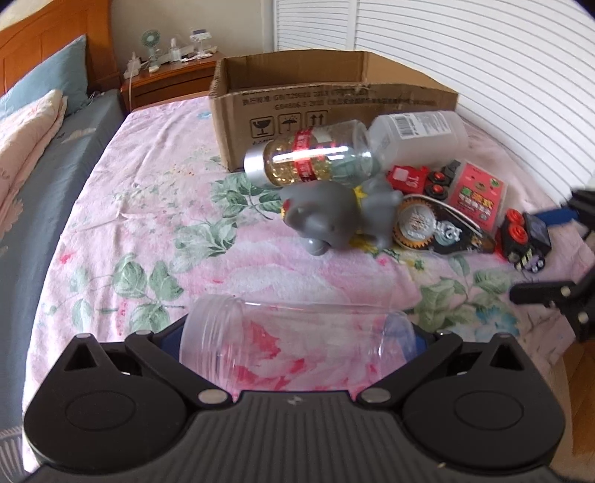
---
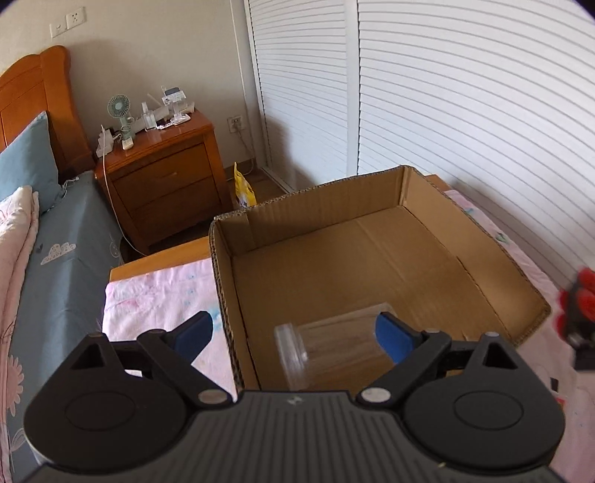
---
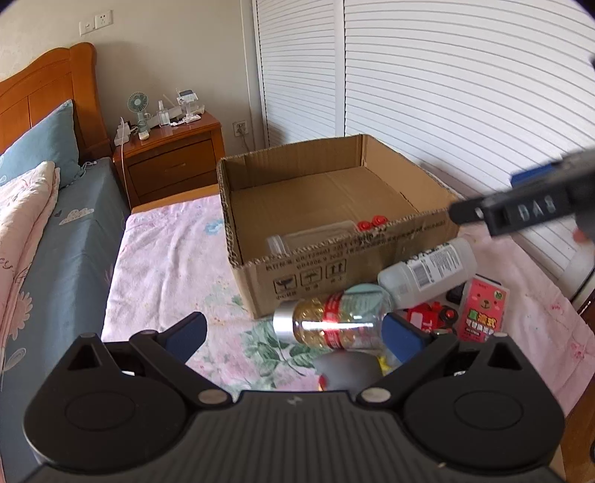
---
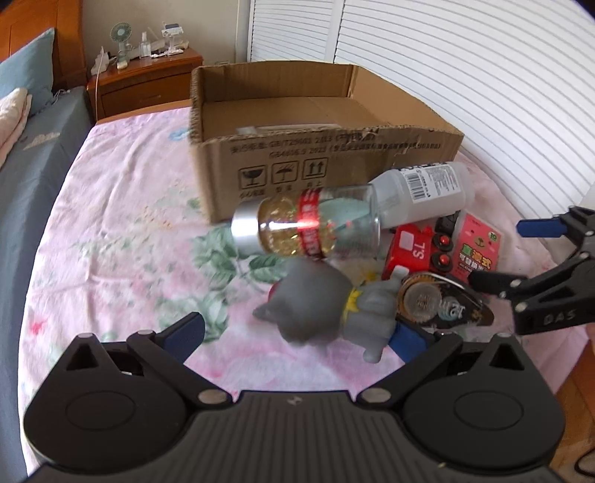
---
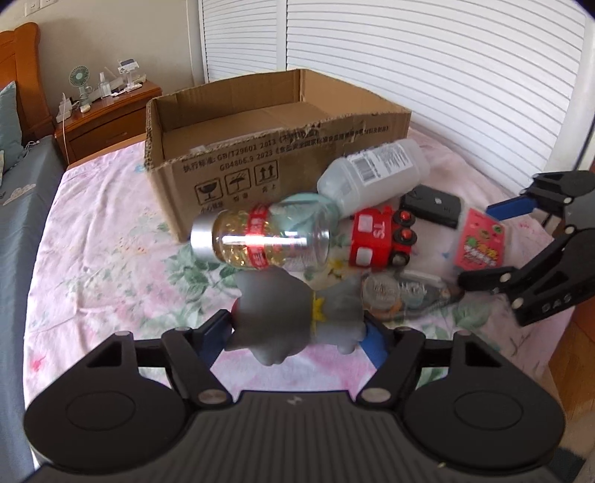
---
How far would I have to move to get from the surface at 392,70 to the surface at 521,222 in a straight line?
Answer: 43.0 centimetres.
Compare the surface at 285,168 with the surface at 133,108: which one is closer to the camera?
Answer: The surface at 285,168.
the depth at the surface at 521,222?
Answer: 25.0 centimetres.
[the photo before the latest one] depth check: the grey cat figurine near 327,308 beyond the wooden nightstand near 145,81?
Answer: No.
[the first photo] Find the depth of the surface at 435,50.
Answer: 45.3 centimetres.
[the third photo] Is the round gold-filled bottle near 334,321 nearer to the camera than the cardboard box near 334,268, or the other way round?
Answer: The round gold-filled bottle.
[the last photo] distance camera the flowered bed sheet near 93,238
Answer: 23.2 centimetres.
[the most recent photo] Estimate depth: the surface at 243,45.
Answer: 86.9 centimetres.
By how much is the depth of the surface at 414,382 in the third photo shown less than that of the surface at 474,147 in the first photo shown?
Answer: 23.5 centimetres.
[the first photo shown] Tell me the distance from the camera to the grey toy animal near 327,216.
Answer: 15.6 centimetres.
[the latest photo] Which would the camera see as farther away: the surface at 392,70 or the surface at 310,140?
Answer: The surface at 392,70.
